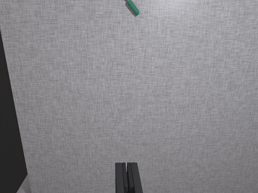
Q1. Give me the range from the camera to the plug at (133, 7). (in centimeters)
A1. 35.0

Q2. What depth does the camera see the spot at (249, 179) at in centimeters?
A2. 53.1

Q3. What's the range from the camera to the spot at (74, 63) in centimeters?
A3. 38.0

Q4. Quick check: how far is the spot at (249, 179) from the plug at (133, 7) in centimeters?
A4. 56.1

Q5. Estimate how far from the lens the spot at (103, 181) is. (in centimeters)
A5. 48.7

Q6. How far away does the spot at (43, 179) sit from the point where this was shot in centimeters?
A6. 46.5

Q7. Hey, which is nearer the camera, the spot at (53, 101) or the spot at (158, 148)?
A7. spot at (53, 101)

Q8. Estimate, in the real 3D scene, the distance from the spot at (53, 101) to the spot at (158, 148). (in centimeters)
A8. 28.8

